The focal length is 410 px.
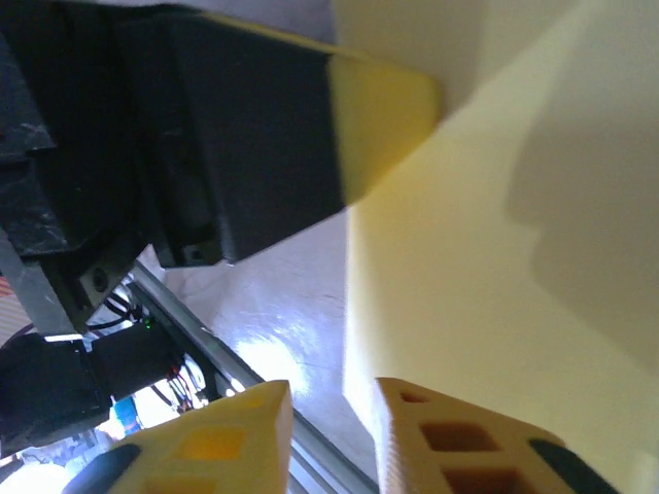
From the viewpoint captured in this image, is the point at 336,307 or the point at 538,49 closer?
the point at 538,49

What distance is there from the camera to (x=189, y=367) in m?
0.359

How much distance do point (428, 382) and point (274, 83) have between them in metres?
0.117

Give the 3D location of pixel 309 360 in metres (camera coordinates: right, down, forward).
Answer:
(-0.008, 0.058, 0.211)

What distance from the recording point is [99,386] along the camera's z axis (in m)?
0.346

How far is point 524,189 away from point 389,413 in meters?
0.066

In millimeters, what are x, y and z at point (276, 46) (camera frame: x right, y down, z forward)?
(-10, -40, 80)

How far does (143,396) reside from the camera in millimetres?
626

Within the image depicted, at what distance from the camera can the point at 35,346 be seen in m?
0.330

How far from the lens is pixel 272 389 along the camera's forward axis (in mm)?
84

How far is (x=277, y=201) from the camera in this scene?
0.096 meters

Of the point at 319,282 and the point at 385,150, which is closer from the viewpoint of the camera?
the point at 385,150

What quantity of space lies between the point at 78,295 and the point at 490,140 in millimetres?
107

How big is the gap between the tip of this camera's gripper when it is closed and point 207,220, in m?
0.055

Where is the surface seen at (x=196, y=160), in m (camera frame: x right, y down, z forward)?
(-0.031, -0.021, 0.097)

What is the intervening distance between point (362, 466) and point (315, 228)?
0.123m

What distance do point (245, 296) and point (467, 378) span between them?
0.149m

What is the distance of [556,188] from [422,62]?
0.050 metres

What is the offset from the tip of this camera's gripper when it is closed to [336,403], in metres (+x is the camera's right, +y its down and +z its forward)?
(0.004, 0.043, 0.110)

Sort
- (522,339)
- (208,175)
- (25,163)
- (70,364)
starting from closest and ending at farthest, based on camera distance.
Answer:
(25,163), (208,175), (522,339), (70,364)

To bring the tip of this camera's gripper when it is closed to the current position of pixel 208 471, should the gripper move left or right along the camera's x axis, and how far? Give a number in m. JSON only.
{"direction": "left", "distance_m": 0.019}

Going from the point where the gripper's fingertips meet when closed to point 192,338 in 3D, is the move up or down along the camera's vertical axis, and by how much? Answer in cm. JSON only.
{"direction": "down", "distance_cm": 4.4}

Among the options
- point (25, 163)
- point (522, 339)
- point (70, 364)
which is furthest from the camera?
point (70, 364)

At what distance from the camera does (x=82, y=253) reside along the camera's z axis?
9.3 cm

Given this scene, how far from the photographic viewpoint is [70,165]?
0.257 feet

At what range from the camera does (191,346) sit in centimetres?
35.9

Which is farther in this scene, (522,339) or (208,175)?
(522,339)
